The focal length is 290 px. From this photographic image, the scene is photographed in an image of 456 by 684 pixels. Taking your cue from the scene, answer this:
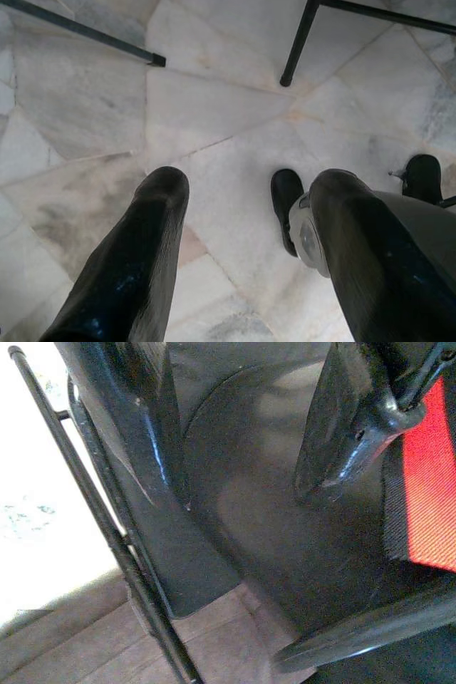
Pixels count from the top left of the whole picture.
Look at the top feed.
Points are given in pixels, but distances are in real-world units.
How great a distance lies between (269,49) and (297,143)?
210 millimetres

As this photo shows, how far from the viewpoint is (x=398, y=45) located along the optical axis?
589 millimetres

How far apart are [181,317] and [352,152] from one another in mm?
531

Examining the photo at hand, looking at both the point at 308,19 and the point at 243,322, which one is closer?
the point at 308,19

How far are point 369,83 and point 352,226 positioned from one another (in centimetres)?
62.3

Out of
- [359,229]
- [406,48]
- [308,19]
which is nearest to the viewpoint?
[359,229]

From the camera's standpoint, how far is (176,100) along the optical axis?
0.62m

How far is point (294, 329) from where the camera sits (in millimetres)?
640

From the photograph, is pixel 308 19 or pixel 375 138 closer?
pixel 308 19

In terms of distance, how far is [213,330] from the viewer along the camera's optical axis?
655 mm

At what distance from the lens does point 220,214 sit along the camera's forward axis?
2.076 ft

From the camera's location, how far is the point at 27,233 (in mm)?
666

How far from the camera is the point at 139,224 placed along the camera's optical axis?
65 millimetres

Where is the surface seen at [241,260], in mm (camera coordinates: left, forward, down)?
(-25, 636, 189)

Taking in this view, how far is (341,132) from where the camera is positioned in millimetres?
608

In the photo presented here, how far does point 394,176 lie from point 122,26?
26.47 inches

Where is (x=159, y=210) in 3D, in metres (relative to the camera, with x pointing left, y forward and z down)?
(0.017, 0.071, 0.009)

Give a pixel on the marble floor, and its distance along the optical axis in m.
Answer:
[213, 113], 0.619 m
